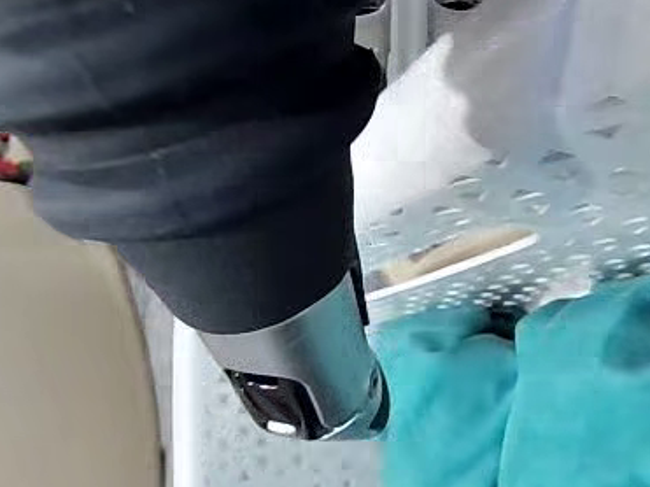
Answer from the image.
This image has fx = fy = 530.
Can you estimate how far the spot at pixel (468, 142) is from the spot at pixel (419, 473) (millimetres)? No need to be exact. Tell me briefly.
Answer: ~163 mm
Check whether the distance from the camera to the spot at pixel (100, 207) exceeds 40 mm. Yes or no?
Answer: Yes
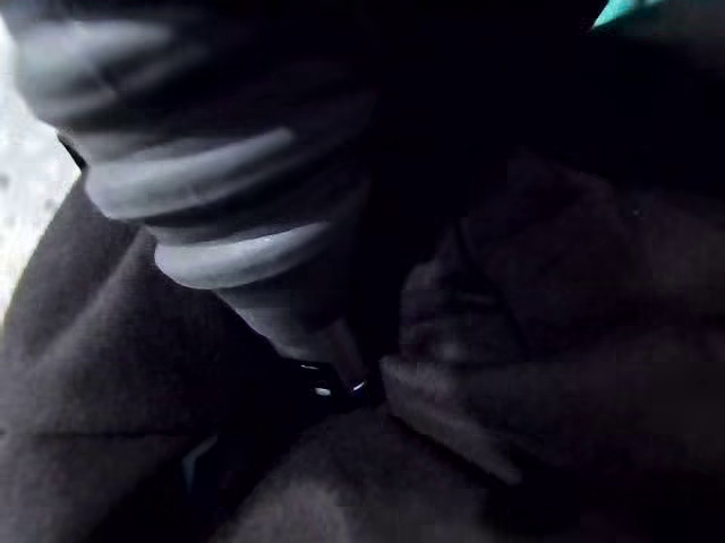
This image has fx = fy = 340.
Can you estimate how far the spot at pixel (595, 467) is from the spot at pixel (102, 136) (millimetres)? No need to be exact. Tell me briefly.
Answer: ~118 mm
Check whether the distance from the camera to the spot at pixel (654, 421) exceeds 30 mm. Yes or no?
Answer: Yes
